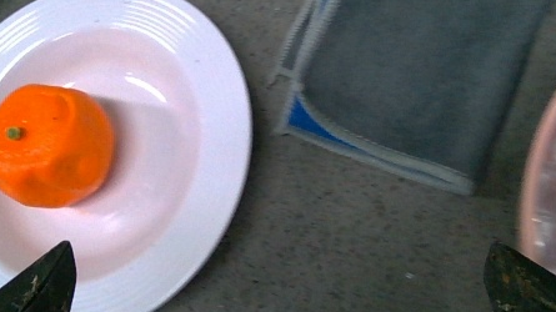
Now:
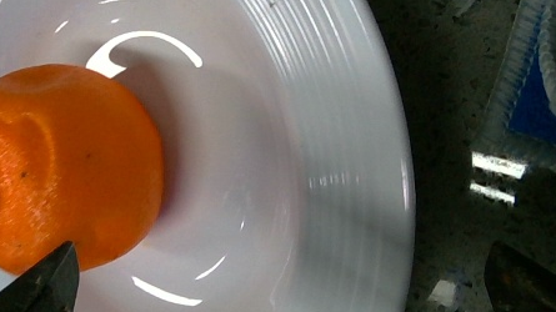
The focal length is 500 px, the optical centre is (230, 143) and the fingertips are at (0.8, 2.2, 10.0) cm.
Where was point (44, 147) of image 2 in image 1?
[69, 109]
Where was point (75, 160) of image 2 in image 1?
[82, 121]
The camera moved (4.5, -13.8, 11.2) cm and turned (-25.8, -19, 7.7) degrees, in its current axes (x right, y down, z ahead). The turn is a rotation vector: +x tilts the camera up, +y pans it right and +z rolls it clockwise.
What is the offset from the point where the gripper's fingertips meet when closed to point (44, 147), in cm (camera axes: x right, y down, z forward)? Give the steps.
Same point in image 1: (69, 109)
Lens distortion: small
Corrected for the turn = (69, 109) rotated by (25.8, 19, -7.7) degrees = (213, -121)
Parallax in y = -121 - 147 = -268 px
Pixels from centre = -121 - 143 = -264 px
Depth = (focal length * move down - pixels from centre * move ahead) / parallax = (500 * (-13.8) - (-264) * 11.2) / (-268) = (-6900 - (-2956.8)) / (-268) = -3943.2 / (-268) = 14.7 cm
Right of the camera = (x - centre x) * depth / focal length = (44 - 230) * 14.7 / 500 = -5.5 cm
Down from the camera = (y - centre y) * depth / focal length = (147 - 143) * 14.7 / 500 = 0.1 cm
Offset = (right, down, depth) - fingertips = (-5.5, 0.1, 14.7) - (0.8, 2.2, 10.0) = (-6.3, -2.1, 4.7) cm
Between the fingers? no
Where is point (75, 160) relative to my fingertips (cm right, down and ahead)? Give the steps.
Same point in image 1: (82, 121)
Lens distortion: small
Corrected for the turn = (82, 121) rotated by (25.8, 19, -7.7) degrees = (229, -110)
Parallax in y = -110 - 160 = -270 px
Pixels from centre = -110 - 143 = -253 px
Depth = (focal length * move down - pixels from centre * move ahead) / parallax = (500 * (-13.8) - (-253) * 11.2) / (-270) = (-6900 - (-2833.6)) / (-270) = -4066.4 / (-270) = 15.1 cm
Right of the camera = (x - centre x) * depth / focal length = (75 - 230) * 15.1 / 500 = -4.7 cm
Down from the camera = (y - centre y) * depth / focal length = (160 - 143) * 15.1 / 500 = 0.5 cm
Offset = (right, down, depth) - fingertips = (-4.7, 0.5, 15.1) - (0.8, 2.2, 10.0) = (-5.5, -1.7, 5.1) cm
Between the fingers? no
